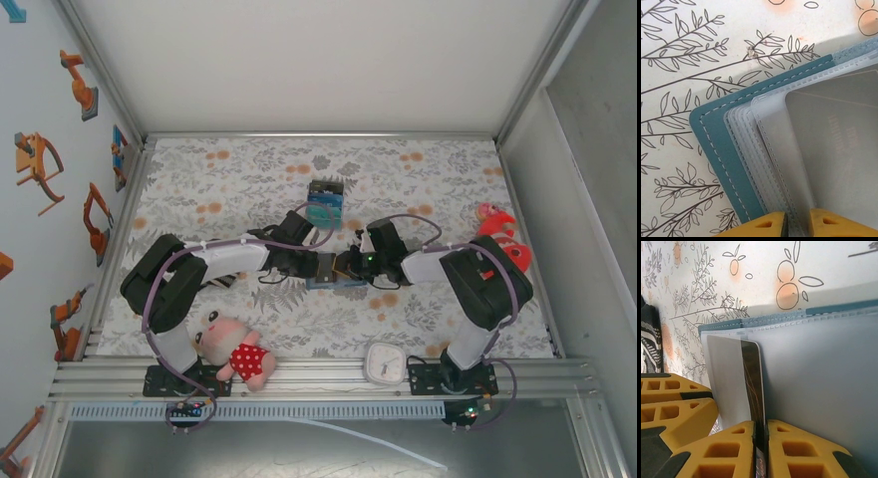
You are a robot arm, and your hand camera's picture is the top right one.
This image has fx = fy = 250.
Q: Current distance from fingertips to the card holder at pixel (714,138) in millimeters?
A: 44
